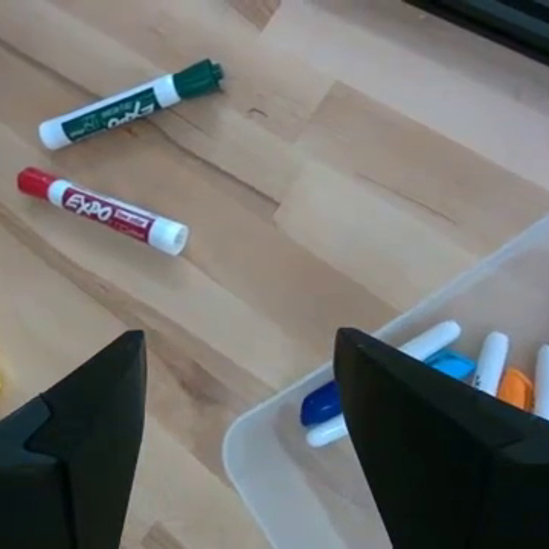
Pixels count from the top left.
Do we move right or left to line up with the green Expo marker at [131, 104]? left
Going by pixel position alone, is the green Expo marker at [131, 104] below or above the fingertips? above
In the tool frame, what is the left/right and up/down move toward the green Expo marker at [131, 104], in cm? left: 5.3, then up: 4.6
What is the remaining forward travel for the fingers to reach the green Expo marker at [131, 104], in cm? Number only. 21.6
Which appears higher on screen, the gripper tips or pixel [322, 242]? pixel [322, 242]
